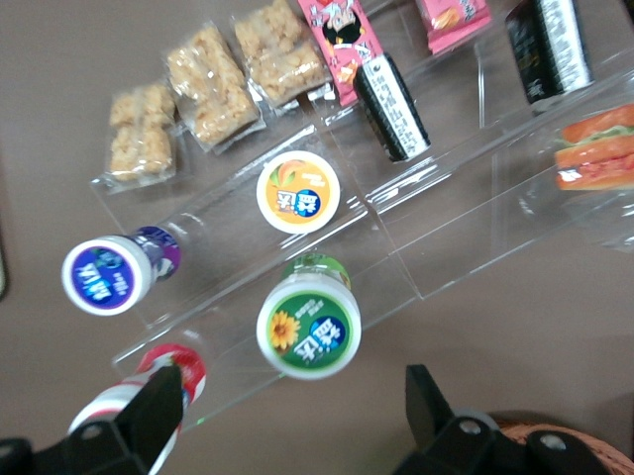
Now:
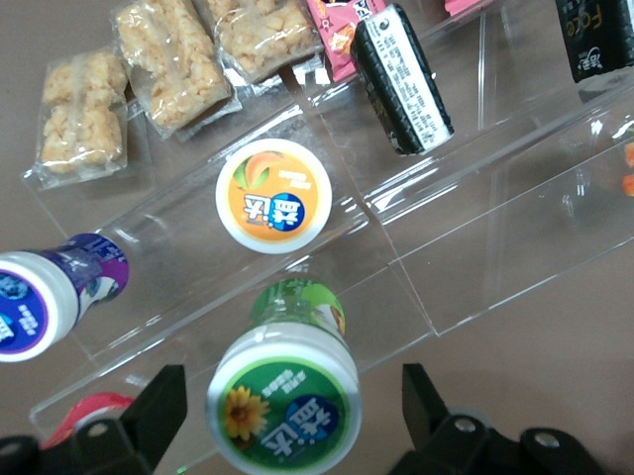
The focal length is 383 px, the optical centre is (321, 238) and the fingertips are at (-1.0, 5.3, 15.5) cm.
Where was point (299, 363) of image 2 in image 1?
[319, 295]
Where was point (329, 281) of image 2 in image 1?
[339, 259]
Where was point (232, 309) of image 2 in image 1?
[263, 281]
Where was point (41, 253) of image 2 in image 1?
[125, 237]
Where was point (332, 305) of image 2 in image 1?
[341, 272]
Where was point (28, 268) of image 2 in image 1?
[121, 246]
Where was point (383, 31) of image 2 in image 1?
[376, 72]
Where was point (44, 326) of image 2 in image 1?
[131, 288]
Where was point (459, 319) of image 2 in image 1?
[438, 285]
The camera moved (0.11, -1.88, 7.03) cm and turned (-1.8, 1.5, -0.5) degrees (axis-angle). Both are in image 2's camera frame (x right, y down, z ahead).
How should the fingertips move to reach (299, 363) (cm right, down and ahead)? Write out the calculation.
In image 1: (319, 295)
Lens distortion: small
Without the rotation = (319, 295) rotated by (1.8, -1.5, 0.5) degrees = (309, 283)
Shift in y = 283 - 363 = -80 px
Pixels from centre = 283 - 238 = 45 px
Depth = (focal length * move down - pixels from centre * move ahead) / shift = (383 * (-1.88) - 45 * 7.03) / (-80) = (-720.04 - 316.35) / (-80) = -1036.39 / (-80) = 13.0 cm
Right of the camera = (x - centre x) * depth / focal length = (299 - 321) * 13.0 / 383 = -0.7 cm
Down from the camera = (y - centre y) * depth / focal length = (363 - 238) * 13.0 / 383 = 4.2 cm
Offset = (right, down, depth) - fingertips = (-0.7, 4.2, 13.0) - (-1.0, 5.3, 15.5) = (0.3, -1.1, -2.5) cm
Between the fingers? maybe
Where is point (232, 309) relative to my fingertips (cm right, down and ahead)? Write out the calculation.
In image 1: (263, 281)
Lens distortion: small
Without the rotation = (263, 281) rotated by (1.8, -1.5, 0.5) degrees = (253, 268)
Shift in y = 268 - 309 = -41 px
Pixels from centre = 268 - 238 = 30 px
Depth = (focal length * move down - pixels from centre * move ahead) / shift = (383 * (-1.88) - 30 * 7.03) / (-41) = (-720.04 - 210.9) / (-41) = -930.94 / (-41) = 22.7 cm
Right of the camera = (x - centre x) * depth / focal length = (232 - 321) * 22.7 / 383 = -5.3 cm
Down from the camera = (y - centre y) * depth / focal length = (309 - 238) * 22.7 / 383 = 4.2 cm
Offset = (right, down, depth) - fingertips = (-5.3, 4.2, 22.7) - (-1.0, 5.3, 15.5) = (-4.3, -1.1, 7.2) cm
Between the fingers? no
